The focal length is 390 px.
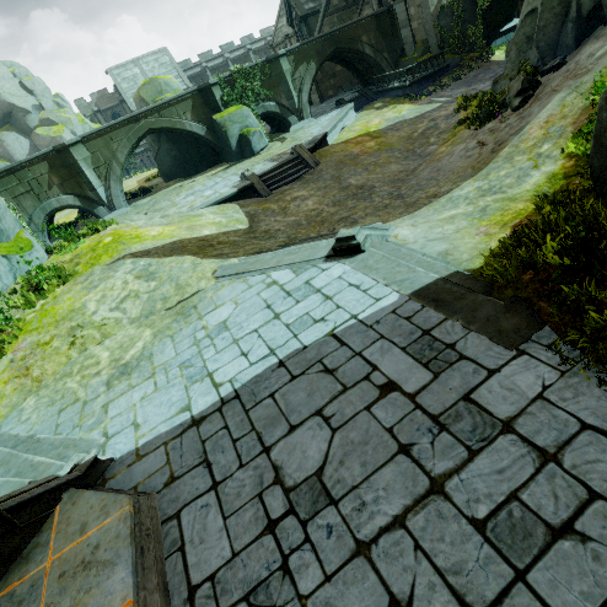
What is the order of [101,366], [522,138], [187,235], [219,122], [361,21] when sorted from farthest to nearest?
[361,21], [219,122], [187,235], [522,138], [101,366]

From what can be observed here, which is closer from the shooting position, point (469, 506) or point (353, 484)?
point (469, 506)

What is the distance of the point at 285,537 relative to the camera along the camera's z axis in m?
4.14

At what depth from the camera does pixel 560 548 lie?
318 centimetres

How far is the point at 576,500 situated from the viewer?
3.38m

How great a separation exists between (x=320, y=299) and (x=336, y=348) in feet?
5.04

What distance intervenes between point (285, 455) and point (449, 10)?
3281 cm

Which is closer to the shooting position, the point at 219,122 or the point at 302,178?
the point at 302,178

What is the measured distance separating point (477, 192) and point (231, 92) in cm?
2096

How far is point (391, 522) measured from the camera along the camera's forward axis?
12.6 ft

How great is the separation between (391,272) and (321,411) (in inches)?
124

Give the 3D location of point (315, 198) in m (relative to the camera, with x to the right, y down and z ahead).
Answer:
(0.49, -4.34, 15.71)

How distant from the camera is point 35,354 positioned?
32.3 ft

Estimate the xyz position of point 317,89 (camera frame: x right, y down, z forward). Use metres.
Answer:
(1.33, -19.87, 34.58)

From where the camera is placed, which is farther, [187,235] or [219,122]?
[219,122]

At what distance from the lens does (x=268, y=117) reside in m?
29.8

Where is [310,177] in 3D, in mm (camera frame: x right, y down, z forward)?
(340, -6066, 18269)

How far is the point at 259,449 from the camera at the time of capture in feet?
16.9

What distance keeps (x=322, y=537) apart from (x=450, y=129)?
18.8 m

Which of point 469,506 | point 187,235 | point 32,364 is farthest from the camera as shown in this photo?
point 187,235

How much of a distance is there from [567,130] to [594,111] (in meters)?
0.67

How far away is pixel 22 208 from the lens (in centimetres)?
2323

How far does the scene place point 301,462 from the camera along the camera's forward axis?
4747 mm
